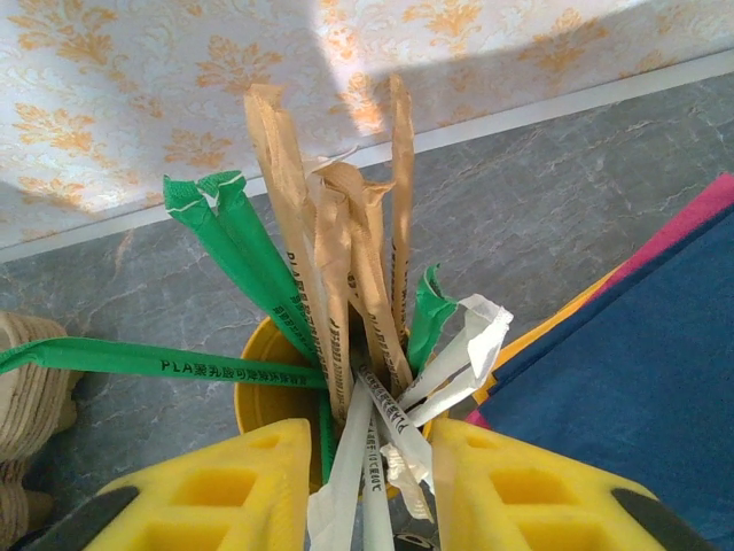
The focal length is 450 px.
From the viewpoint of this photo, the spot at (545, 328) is 0.238 m away.
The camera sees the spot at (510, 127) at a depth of 0.347 m.
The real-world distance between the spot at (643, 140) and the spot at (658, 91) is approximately 0.047 m.
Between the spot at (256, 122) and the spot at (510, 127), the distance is 0.258 m.
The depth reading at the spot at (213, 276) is 0.369 m.
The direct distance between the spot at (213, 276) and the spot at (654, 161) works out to 0.342 m.
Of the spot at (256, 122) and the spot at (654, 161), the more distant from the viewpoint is the spot at (654, 161).
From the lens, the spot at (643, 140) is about 0.316 m away.
